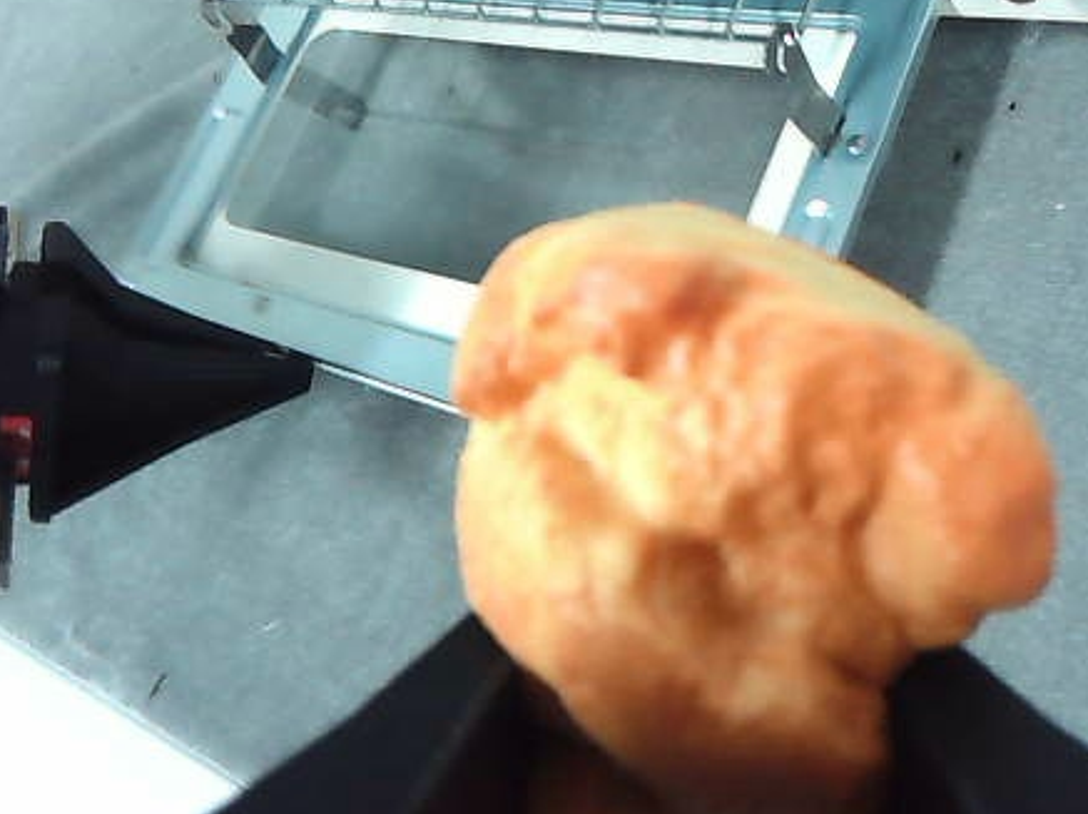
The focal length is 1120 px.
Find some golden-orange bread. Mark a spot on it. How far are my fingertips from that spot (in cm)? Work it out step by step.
Where the fingertips would meet: pixel (696, 587), depth ≈ 12.3 cm
Golden-orange bread: pixel (753, 484), depth ≈ 8.1 cm
Forward = object depth - fingertip depth = 8.1 - 12.3 = -4.2 cm
Right of the fingertips ≈ 0.4 cm
Down from the fingertips ≈ -1.8 cm
Distance = sqrt(forward^2 + right^2 + down^2) = sqrt((-4.2)^2 + 0.4^2 + (-1.8)^2) = 4.6 cm
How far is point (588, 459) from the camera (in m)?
0.085
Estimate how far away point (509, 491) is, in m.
0.087
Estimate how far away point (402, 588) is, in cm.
37.1
